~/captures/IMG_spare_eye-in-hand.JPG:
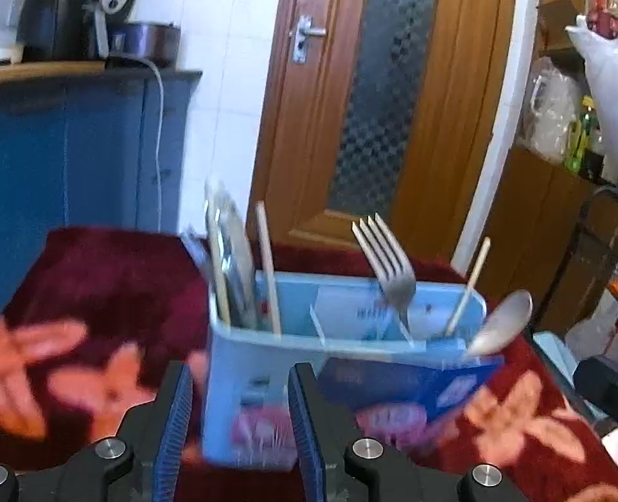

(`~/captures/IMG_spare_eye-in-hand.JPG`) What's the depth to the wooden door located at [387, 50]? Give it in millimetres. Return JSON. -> {"value_mm": 1277}
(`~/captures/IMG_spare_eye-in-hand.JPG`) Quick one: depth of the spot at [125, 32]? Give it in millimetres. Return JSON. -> {"value_mm": 1071}
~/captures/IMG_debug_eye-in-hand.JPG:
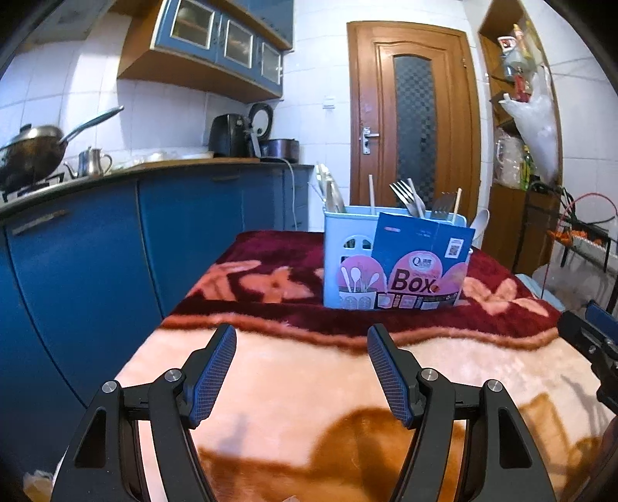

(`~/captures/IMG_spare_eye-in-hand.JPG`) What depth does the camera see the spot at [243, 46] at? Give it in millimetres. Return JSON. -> {"value_mm": 1315}
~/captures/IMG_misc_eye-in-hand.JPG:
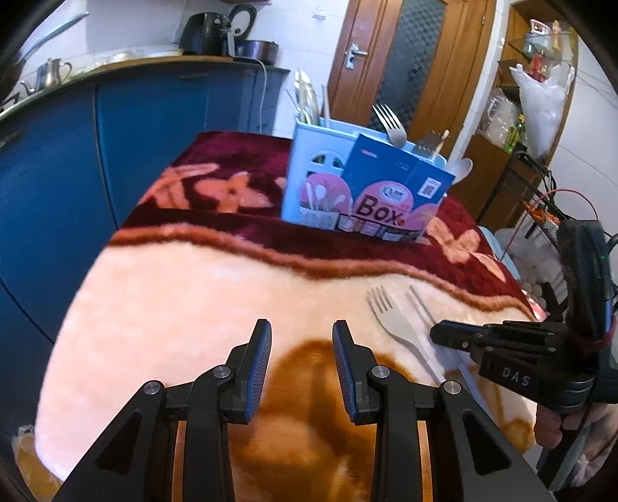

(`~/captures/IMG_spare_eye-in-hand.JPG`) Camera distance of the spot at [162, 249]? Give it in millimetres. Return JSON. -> {"value_mm": 450}
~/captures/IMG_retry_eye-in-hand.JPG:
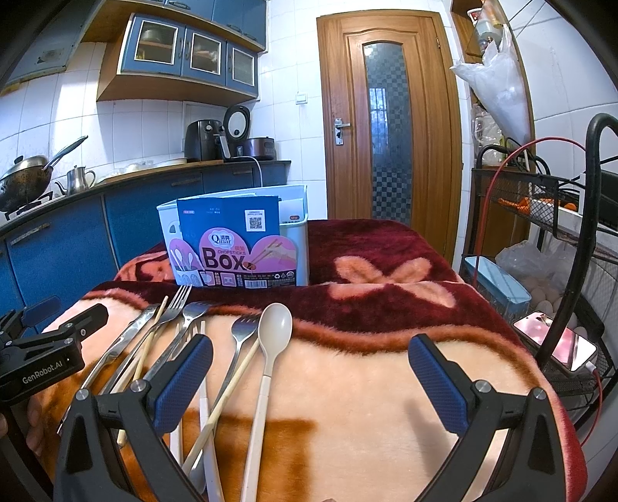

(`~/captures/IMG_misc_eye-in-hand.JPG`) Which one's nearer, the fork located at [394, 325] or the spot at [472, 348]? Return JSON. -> {"value": "spot at [472, 348]"}
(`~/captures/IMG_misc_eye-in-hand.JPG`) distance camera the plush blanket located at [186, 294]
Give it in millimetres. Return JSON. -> {"value_mm": 169}
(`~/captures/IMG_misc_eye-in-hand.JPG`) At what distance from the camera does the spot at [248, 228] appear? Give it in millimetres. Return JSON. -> {"value_mm": 236}
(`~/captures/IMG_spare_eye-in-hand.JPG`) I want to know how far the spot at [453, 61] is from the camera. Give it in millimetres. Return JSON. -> {"value_mm": 1275}
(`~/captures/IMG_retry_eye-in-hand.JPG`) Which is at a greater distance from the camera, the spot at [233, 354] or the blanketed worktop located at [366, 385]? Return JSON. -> {"value": "spot at [233, 354]"}
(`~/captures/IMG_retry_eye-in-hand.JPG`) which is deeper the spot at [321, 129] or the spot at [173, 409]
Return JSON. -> {"value": "spot at [321, 129]"}
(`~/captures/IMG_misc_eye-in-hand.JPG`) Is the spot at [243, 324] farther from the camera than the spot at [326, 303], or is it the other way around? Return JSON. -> {"value": "spot at [326, 303]"}
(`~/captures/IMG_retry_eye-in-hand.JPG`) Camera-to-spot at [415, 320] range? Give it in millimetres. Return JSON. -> {"value_mm": 194}
